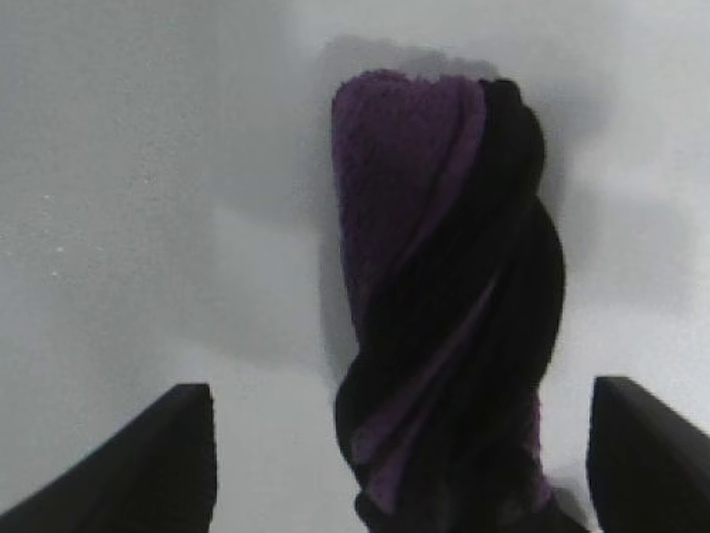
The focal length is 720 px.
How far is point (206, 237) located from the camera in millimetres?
180

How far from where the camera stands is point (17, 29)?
0.18 m

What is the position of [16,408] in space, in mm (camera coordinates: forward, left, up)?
(203, 91, -38)

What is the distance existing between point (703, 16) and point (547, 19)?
3.1 centimetres

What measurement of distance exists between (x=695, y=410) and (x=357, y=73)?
10.9 centimetres

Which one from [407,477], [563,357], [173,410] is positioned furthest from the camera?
[563,357]

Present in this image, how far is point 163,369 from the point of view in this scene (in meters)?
0.19

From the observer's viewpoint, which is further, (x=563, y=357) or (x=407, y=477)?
(x=563, y=357)

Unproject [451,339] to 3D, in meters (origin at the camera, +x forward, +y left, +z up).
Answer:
(0.132, -0.018, -0.013)

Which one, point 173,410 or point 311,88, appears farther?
point 311,88

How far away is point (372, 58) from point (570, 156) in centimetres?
4.9

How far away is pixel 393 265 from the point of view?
0.449ft

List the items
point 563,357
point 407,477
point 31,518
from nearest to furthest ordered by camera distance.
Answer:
1. point 31,518
2. point 407,477
3. point 563,357

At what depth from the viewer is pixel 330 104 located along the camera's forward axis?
0.17 m

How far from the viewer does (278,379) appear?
185mm

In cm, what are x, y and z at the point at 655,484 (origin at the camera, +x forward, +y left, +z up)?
(9.5, -3.9, -2.8)

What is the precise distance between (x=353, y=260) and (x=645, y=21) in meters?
0.08

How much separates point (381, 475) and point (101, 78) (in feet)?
0.37

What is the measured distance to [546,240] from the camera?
0.451ft

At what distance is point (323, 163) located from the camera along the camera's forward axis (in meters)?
0.17

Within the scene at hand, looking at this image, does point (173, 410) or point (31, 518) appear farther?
point (173, 410)

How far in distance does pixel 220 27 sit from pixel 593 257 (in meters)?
0.10

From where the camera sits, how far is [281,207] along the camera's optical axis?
17.4cm
